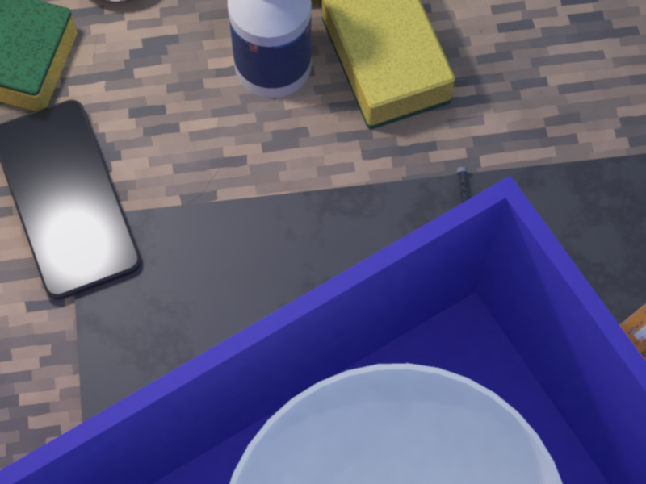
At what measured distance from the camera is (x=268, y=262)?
38.55 inches

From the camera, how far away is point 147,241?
3.231ft

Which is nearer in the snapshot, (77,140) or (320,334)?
(320,334)

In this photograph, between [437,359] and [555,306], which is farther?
[437,359]

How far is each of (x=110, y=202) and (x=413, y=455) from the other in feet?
1.014

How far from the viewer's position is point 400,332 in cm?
94.7

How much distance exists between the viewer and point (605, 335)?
0.782m

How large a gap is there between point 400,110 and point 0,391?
0.347m

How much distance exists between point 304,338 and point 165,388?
0.099 meters

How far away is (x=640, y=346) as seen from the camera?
3.032 ft

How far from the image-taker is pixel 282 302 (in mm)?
968

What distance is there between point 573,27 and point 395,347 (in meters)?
0.294

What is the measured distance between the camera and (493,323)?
960 millimetres

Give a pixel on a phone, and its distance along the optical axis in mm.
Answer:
(66, 200), 987 mm

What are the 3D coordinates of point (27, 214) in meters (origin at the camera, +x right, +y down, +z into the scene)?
(-0.211, -0.019, 0.983)

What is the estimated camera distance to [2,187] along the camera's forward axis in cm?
100.2

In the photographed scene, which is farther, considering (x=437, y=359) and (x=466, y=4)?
(x=466, y=4)

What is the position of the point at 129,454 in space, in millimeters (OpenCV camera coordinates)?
(-116, 128, 828)
